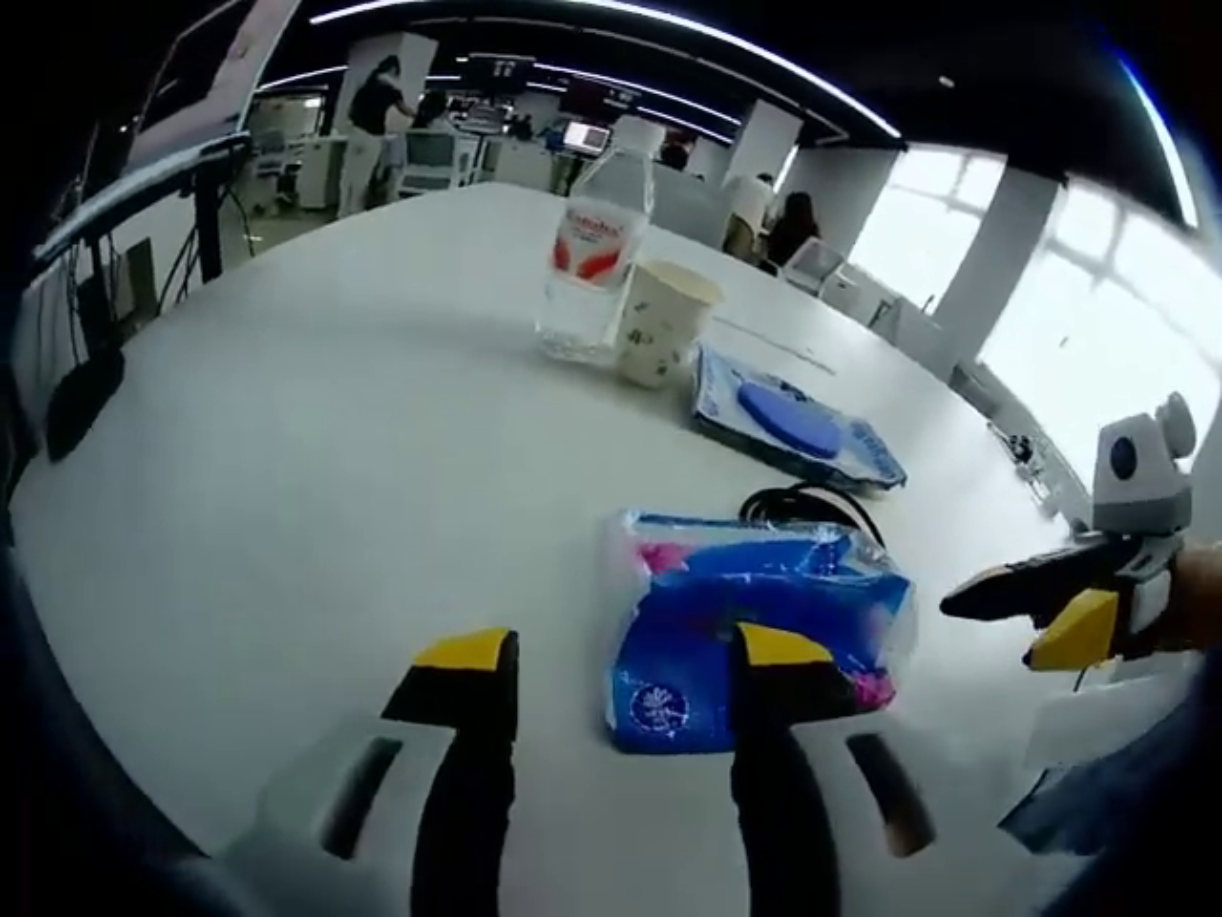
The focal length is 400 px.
Prompt: Which wording, closer to or farther from, turns 'the blue plastic tissue packet located at column 821, row 581 is ___ the lens than the paper cup' into an incorrect statement?
Response: farther from

Prompt: If a photographer sorted just the paper cup and the blue plastic tissue packet located at column 821, row 581 into near and far layers, would the blue plastic tissue packet located at column 821, row 581 go in the foreground or the background?
Response: the foreground

